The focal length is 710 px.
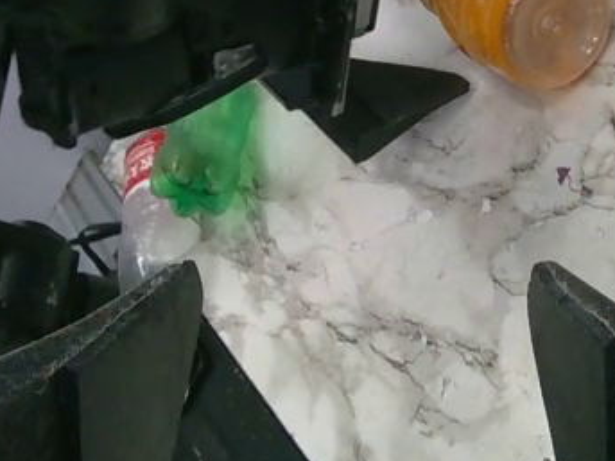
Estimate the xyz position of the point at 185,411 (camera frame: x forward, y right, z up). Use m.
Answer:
(0.514, -0.084, -0.126)

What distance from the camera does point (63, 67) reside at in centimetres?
26.2

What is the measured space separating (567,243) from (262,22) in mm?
170

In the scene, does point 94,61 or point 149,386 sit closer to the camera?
point 149,386

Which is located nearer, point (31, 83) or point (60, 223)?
point (31, 83)

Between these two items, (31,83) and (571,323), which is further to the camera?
(31,83)

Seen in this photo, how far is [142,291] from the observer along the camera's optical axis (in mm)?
130

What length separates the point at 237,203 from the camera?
0.543 metres

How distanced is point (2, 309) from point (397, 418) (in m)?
0.273

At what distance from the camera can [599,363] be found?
9.4 cm

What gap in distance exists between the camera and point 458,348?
35.1cm

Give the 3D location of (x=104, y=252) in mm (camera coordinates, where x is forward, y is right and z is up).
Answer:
(645, -177, -18)

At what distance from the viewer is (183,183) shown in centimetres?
50.0

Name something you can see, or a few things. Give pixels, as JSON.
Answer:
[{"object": "clear bottle", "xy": [140, 200]}]

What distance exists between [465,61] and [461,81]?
1.10 inches

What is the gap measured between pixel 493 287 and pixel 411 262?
0.059 metres

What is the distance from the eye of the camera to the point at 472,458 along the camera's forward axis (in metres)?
0.328

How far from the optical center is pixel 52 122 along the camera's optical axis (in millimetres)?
289
